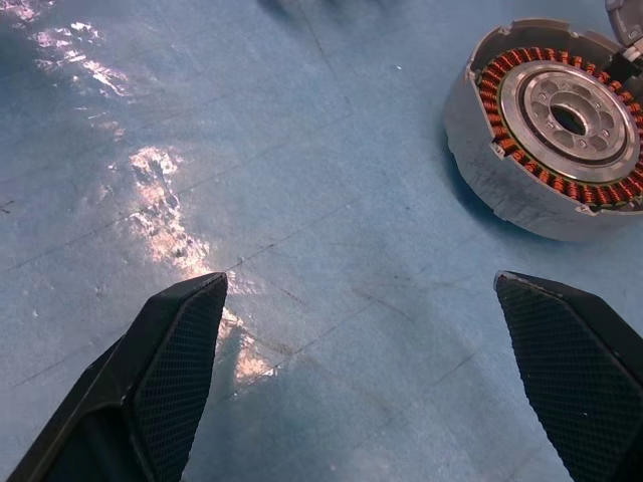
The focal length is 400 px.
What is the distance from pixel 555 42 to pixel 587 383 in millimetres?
171

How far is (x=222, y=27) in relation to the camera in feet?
0.600

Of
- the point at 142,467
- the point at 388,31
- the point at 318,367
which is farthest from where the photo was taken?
the point at 388,31

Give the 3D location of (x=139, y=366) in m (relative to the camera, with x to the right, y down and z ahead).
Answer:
(-0.028, 0.020, 0.062)

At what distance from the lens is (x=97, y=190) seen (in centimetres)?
14.2

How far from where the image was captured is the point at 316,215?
0.154 m

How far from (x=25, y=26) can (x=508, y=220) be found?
215 mm

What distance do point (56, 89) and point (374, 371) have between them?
162 millimetres

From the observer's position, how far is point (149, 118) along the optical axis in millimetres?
157

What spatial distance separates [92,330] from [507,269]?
150 millimetres

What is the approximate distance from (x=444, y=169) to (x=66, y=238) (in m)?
0.148

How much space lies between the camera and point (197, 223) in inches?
5.66

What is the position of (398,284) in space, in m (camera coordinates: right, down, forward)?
(0.030, 0.017, 0.147)

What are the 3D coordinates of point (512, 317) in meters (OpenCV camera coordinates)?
(0.047, 0.019, 0.095)

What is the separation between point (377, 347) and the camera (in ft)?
0.448

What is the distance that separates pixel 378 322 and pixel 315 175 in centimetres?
6.3

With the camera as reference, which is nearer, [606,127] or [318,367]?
[318,367]

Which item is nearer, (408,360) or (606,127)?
(408,360)

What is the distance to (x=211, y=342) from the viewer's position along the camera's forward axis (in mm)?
91

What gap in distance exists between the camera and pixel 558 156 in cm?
15.0

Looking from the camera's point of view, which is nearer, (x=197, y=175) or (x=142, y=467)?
(x=142, y=467)

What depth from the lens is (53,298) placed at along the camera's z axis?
0.125 meters

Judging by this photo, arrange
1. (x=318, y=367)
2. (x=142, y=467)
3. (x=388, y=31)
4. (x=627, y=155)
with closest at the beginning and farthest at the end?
(x=142, y=467) < (x=318, y=367) < (x=627, y=155) < (x=388, y=31)
